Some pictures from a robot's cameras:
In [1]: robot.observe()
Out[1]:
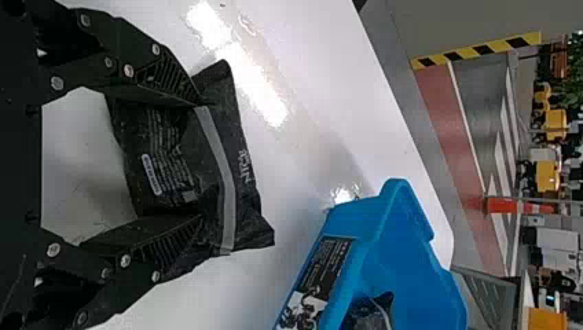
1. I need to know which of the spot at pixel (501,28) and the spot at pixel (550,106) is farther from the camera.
spot at pixel (550,106)
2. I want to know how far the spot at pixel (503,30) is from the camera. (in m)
1.89
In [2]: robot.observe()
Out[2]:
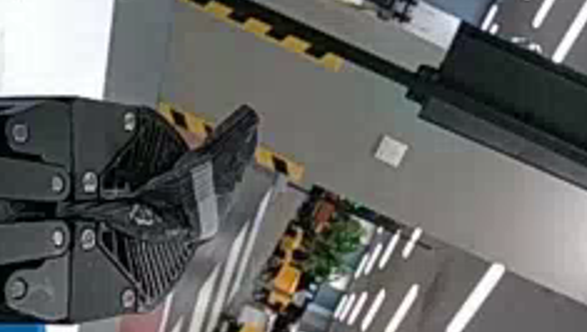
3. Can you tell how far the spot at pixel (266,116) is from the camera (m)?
2.71
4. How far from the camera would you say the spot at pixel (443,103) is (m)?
1.63
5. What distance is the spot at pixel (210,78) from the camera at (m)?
2.70
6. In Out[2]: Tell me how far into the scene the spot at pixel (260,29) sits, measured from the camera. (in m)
2.52
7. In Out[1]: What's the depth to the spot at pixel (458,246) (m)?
2.89
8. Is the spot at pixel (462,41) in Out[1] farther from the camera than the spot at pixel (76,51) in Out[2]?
Yes.
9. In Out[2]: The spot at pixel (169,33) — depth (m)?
2.65
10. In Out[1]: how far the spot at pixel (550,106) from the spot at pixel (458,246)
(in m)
3.20
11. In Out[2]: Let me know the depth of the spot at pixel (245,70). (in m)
2.63
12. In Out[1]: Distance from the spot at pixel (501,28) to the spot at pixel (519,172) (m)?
3.57
